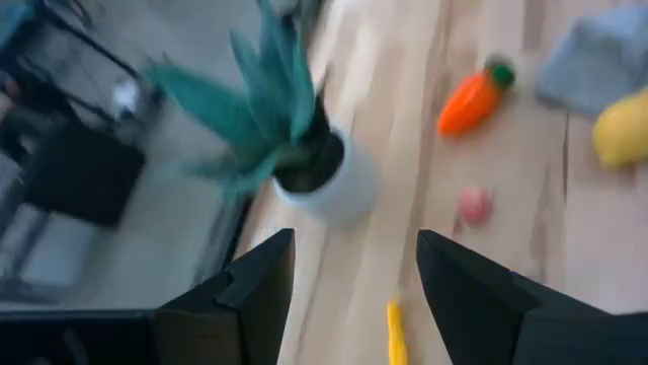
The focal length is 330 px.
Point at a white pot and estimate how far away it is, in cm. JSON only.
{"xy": [338, 203], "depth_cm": 34.8}
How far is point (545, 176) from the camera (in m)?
0.292
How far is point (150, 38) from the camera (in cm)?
330.1
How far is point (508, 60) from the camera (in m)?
0.355
